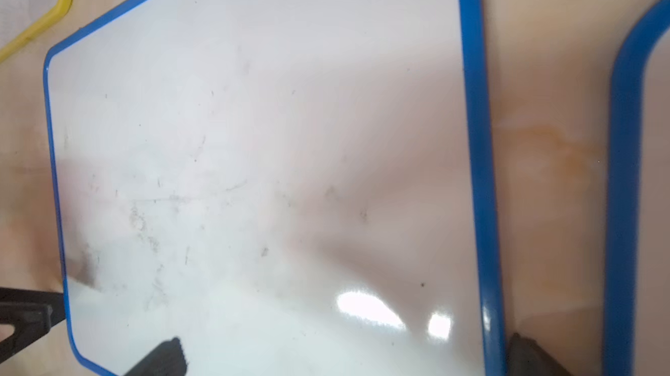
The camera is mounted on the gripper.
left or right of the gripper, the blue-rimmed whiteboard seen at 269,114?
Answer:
left
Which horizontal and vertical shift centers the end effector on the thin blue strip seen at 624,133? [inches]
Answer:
right: 2.6 in and up: 2.4 in
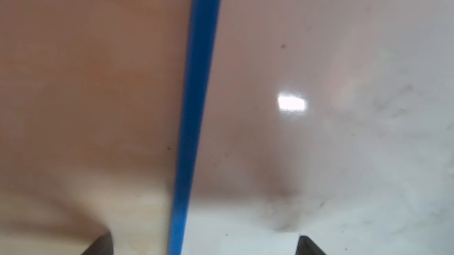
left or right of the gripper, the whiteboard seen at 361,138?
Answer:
right
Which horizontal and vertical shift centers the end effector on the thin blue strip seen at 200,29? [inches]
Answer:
left: 0.0 in and up: 3.2 in
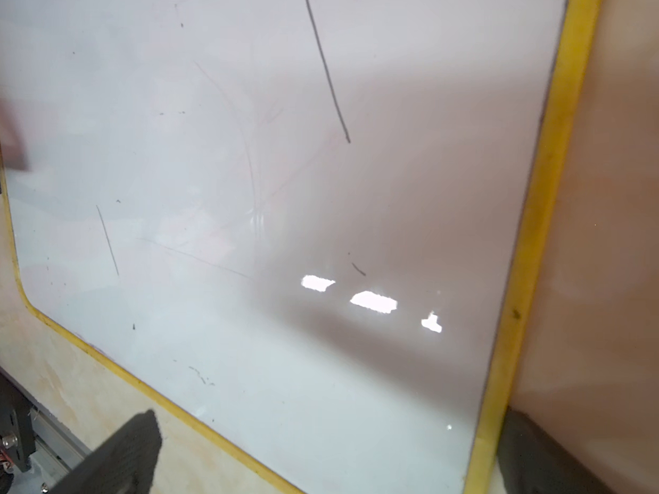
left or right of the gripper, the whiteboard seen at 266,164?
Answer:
left
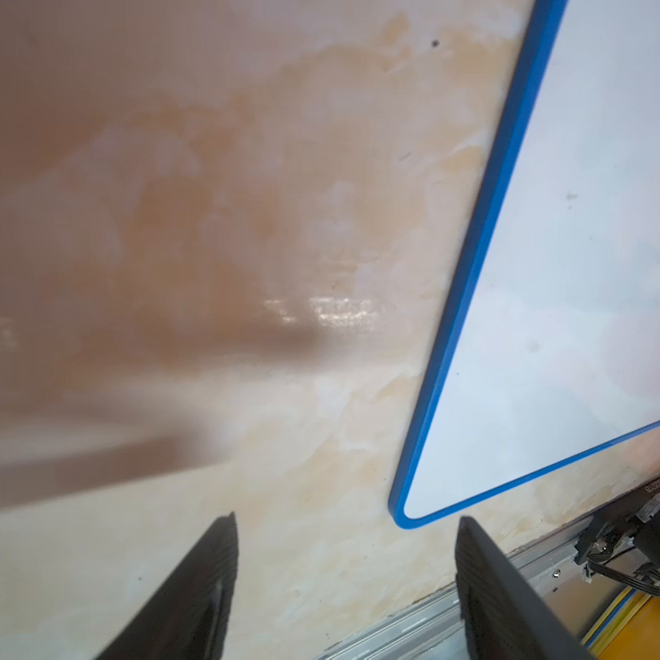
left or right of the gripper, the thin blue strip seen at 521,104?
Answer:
right
